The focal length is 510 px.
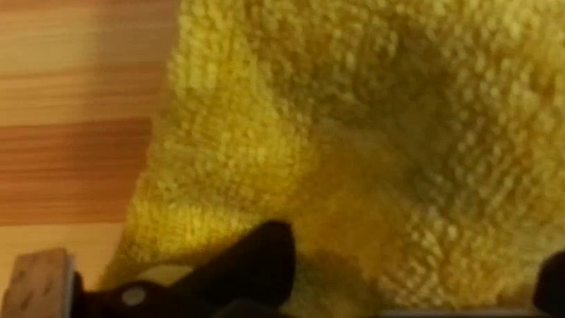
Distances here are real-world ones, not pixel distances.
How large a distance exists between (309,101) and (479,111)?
38mm

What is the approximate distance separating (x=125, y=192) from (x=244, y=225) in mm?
38

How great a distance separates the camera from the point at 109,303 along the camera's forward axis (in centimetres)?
9.8

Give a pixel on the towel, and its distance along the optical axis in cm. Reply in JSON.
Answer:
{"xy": [384, 103], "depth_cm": 11.4}

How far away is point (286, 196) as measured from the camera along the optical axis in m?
0.130

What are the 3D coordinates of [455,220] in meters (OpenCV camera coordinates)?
(0.039, 0.014, 0.113)

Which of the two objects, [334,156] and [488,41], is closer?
[488,41]

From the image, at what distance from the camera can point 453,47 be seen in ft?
0.334

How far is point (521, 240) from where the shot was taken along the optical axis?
113 mm

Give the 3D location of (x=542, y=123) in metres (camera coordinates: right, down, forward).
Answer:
(0.054, -0.007, 0.101)

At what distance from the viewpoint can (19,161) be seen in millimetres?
147

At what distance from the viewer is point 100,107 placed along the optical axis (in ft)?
0.452

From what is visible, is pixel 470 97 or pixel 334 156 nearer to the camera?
pixel 470 97

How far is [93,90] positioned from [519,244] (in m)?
0.113

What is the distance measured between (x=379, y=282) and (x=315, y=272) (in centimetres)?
1.9

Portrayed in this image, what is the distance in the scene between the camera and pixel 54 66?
136 millimetres

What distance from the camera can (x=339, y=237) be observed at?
0.418 ft
